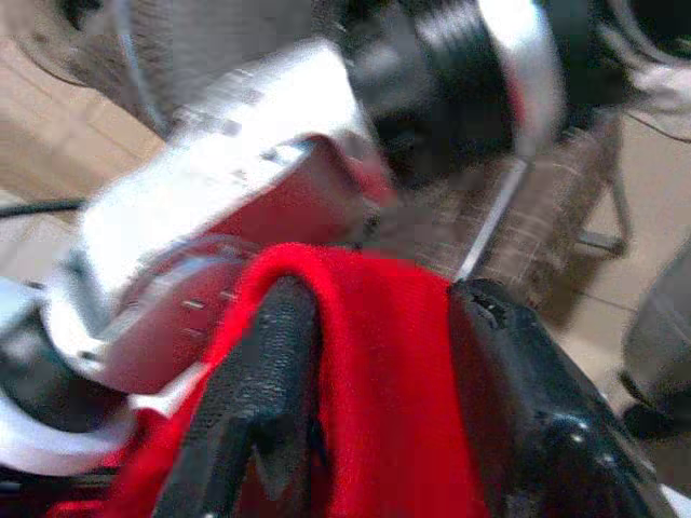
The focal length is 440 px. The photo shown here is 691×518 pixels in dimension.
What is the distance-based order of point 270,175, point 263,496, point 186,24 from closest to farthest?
1. point 263,496
2. point 270,175
3. point 186,24

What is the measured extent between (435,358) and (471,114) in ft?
0.238

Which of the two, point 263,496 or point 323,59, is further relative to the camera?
point 323,59

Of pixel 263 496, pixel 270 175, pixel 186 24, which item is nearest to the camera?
pixel 263 496

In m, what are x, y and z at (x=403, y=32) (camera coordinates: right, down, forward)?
(0.015, -0.065, 0.123)

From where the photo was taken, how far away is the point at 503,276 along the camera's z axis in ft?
1.966

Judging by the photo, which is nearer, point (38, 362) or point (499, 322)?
point (499, 322)

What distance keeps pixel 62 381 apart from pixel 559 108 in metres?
0.182

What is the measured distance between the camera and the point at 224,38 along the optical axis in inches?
16.62

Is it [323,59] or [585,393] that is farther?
[323,59]

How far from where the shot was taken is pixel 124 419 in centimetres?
17.1

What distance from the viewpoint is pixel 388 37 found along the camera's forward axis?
126mm

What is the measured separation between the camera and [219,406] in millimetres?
61

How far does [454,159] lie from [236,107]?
0.229 ft

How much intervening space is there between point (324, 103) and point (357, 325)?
73 millimetres

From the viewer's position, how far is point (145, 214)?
134mm

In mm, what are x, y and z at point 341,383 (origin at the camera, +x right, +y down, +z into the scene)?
(-1, 21, 74)

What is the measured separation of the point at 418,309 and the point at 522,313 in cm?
3.2

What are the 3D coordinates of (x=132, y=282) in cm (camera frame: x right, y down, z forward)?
(-6.4, 0.6, 12.7)

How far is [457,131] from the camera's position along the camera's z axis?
129 millimetres

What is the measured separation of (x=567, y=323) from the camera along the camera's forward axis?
0.917 m

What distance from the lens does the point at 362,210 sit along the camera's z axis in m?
0.149
